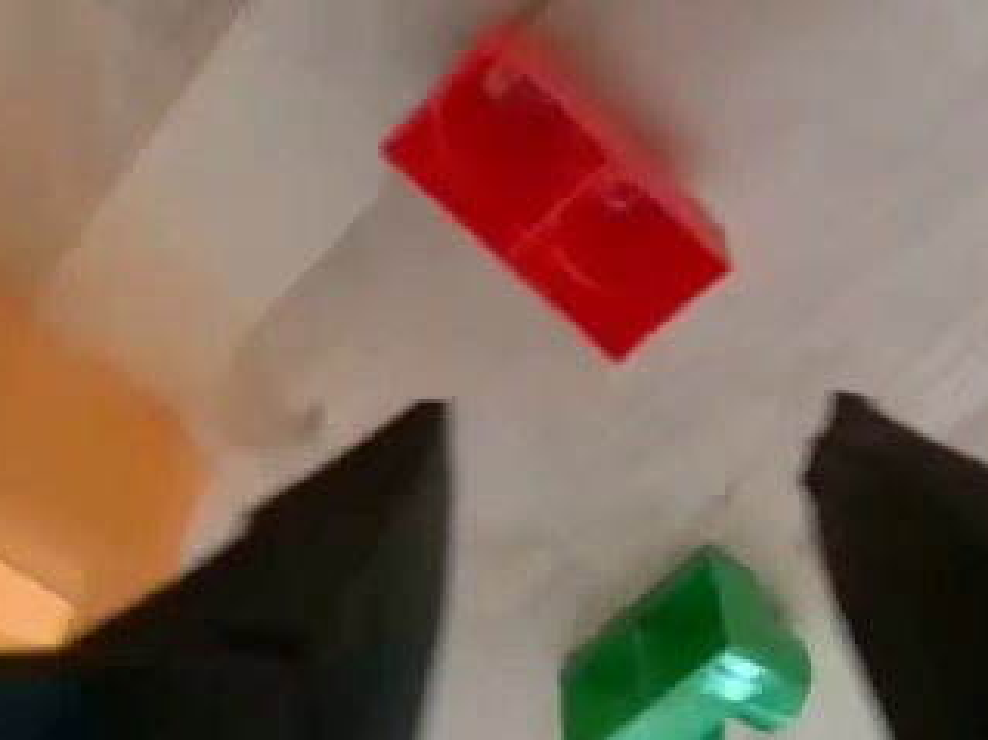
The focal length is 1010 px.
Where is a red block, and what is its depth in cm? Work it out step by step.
Pixel: (559, 196)
Edges: (501, 258), (626, 133)
Size in the image = √((626 - 501)² + (258 - 133)²) = 177 px
Actual size ≈ 3.4 cm
Depth = focal length × actual size / size in the image = 1010 × 3.4 / 177 = 19.4 cm
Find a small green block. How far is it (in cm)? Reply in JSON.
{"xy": [682, 670], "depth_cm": 23.7}
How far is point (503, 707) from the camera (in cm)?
30.5
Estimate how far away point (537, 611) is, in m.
0.286
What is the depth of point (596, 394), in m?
0.250
